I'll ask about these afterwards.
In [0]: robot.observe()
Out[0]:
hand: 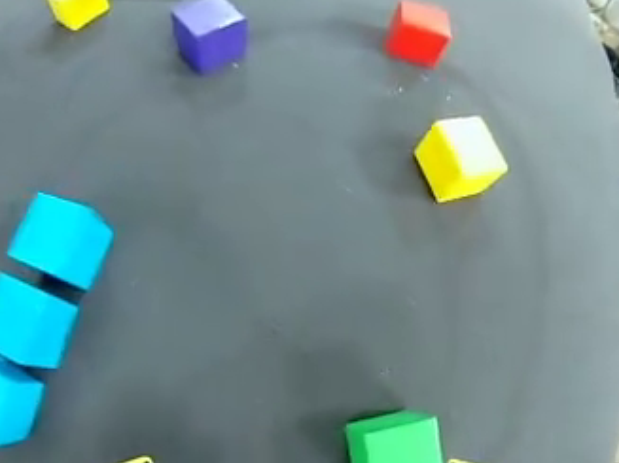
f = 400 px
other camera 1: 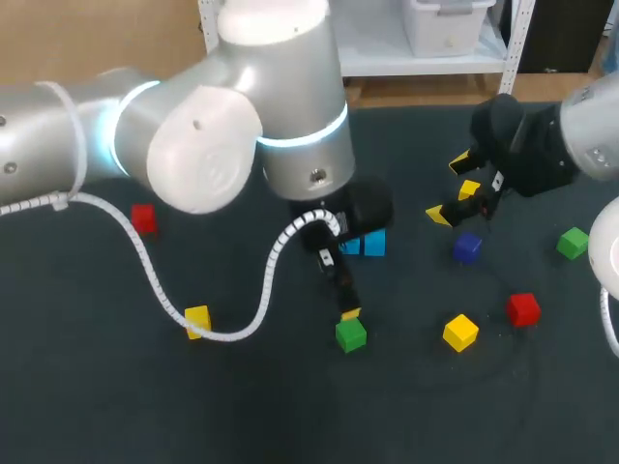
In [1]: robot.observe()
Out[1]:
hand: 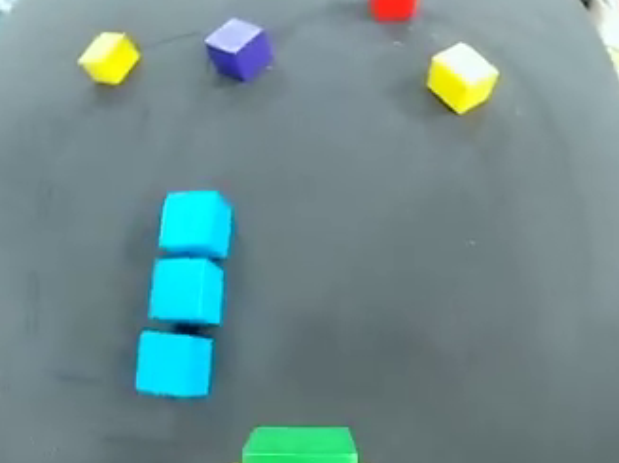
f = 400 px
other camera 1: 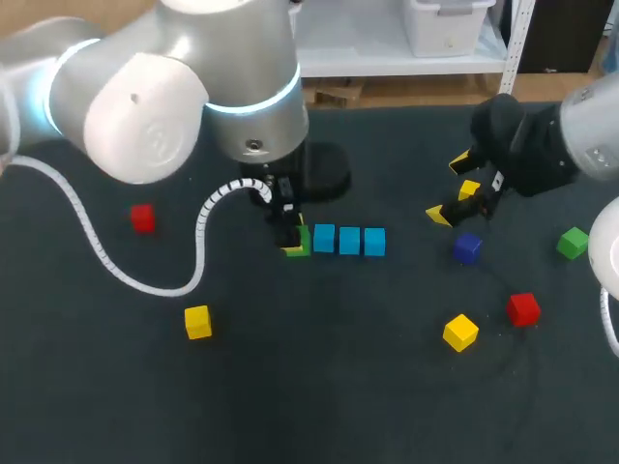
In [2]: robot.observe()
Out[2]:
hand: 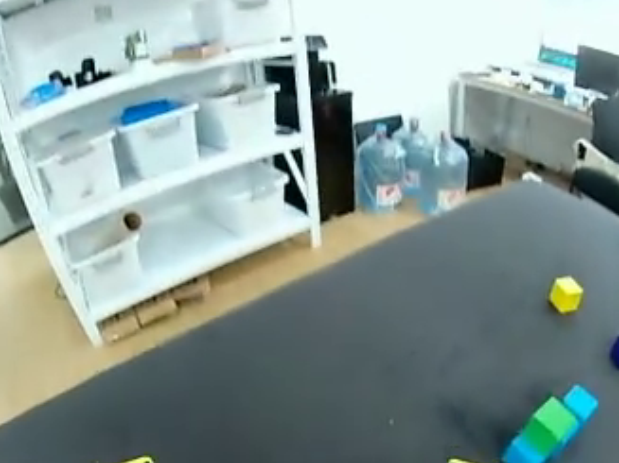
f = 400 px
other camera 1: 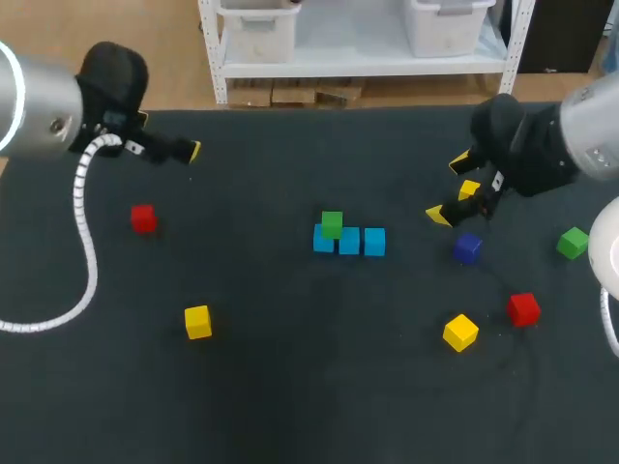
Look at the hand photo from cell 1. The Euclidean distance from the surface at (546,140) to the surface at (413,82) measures 4 inches.
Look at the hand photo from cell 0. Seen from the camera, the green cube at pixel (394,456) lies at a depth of 5 inches.
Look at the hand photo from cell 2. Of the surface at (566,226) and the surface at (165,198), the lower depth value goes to the surface at (566,226).
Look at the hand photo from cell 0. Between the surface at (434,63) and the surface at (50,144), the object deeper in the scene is the surface at (434,63).
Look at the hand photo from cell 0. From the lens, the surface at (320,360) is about 6 inches away.
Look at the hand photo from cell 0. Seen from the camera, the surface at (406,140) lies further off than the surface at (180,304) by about 2 inches.
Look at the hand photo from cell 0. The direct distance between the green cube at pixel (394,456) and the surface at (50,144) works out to 9 inches.
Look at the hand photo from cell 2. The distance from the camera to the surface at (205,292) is 65 inches.
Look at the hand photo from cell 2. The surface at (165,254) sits 65 inches from the camera.
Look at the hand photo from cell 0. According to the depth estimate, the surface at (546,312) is 7 inches from the camera.
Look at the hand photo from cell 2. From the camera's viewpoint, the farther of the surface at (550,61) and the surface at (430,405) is the surface at (550,61).
